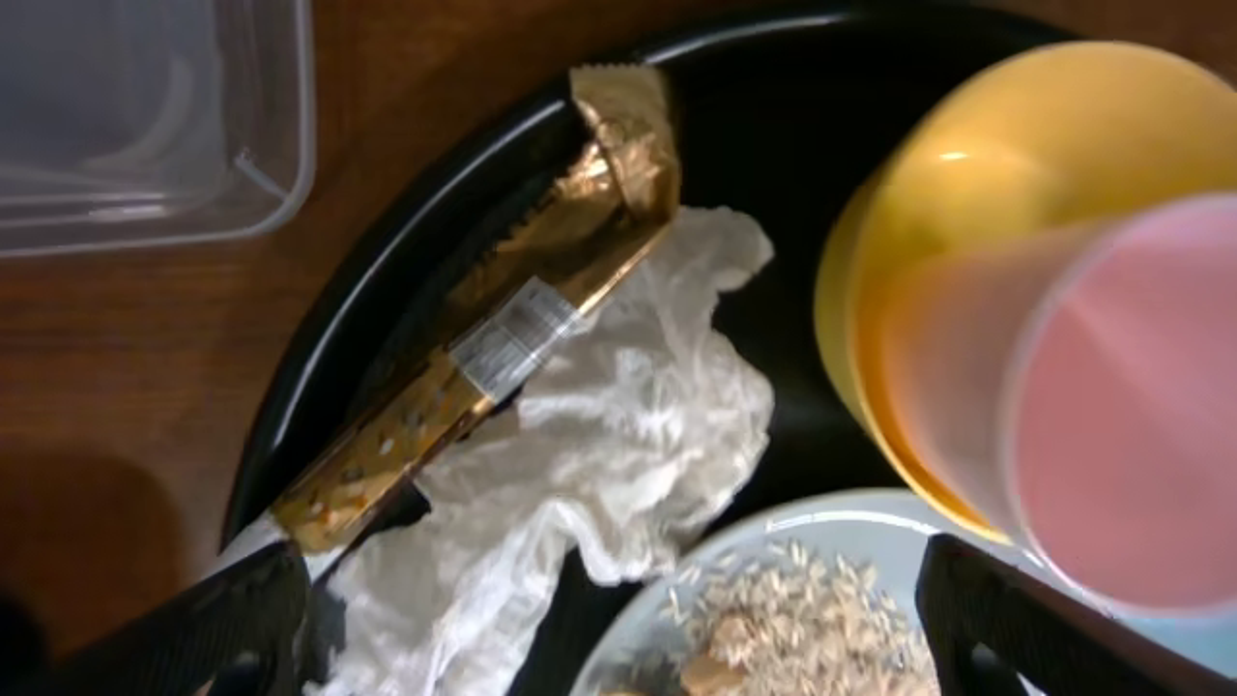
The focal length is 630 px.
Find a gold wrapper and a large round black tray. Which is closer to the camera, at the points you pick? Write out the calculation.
Gold wrapper: at (600, 221), depth ≈ 16.0 cm
Large round black tray: at (808, 84), depth ≈ 18.0 cm
Compare the depths: 16.0 < 18.0
Closer to the camera: gold wrapper
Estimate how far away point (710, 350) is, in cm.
15.9
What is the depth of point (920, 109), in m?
0.185
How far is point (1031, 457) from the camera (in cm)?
10.8
